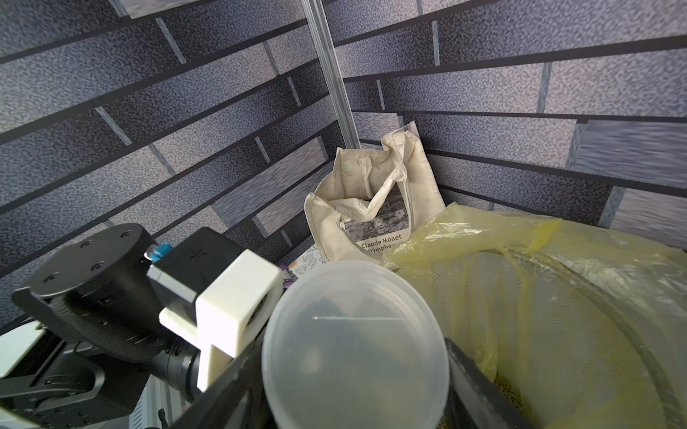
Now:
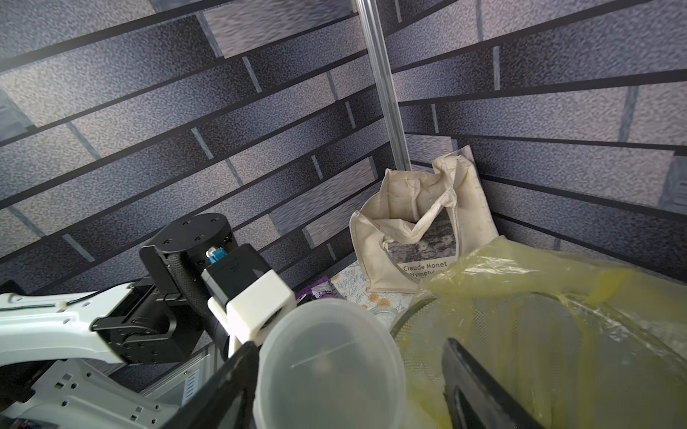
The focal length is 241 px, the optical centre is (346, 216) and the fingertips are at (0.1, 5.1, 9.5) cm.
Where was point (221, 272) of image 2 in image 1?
[178, 263]
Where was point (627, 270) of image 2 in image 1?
[559, 220]
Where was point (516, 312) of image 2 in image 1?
[468, 271]
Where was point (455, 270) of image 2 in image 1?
[415, 239]
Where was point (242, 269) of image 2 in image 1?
[207, 255]
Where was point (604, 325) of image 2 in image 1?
[538, 270]
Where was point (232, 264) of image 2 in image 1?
[192, 251]
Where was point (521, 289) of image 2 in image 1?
[474, 248]
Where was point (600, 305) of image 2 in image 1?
[534, 253]
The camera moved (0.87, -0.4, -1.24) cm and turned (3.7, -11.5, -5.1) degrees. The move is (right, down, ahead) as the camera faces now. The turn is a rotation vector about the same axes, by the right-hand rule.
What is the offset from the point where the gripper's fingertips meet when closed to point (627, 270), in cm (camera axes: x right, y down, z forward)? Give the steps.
Match in image 1: (559, 220)
Lens distortion: small
With the camera's turn undone = (559, 220) rotated by (-3.7, 11.5, 5.1) degrees = (665, 265)
Disparity in x = 665 - 627 = 38 px
Pixels from centre = 665 - 346 = 319 px
Depth = (focal length * move right - pixels from centre * move ahead) / disparity = (241 * 0.87 - 319 * (-1.24)) / 38 = (209.67 - (-395.56)) / 38 = 605.23 / 38 = 15.9 cm
Right of the camera ≈ 18.6 cm
Down from the camera ≈ 3.3 cm
Offset = (right, down, depth) - fingertips = (18.6, 3.3, 15.9) - (0.1, 5.1, 9.5) = (18.5, -1.8, 6.4) cm
If I closed now, would that point be between the fingertips? no
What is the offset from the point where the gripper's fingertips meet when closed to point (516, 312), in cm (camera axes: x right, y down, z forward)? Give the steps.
Match in image 1: (468, 271)
Lens distortion: small
With the camera's turn undone = (468, 271) rotated by (-3.7, 11.5, 5.1) degrees = (533, 311)
Disparity in x = 533 - 516 = 17 px
Pixels from centre = 533 - 346 = 187 px
Depth = (focal length * move right - pixels from centre * move ahead) / disparity = (241 * 0.87 - 187 * (-1.24)) / 17 = (209.67 - (-231.88)) / 17 = 441.55 / 17 = 26.0 cm
Right of the camera ≈ 18.4 cm
Down from the camera ≈ 9.8 cm
Offset = (right, down, depth) - fingertips = (18.4, 9.8, 26.0) - (0.1, 5.1, 9.5) = (18.3, 4.7, 16.5) cm
If I closed now, would that point be between the fingertips? no
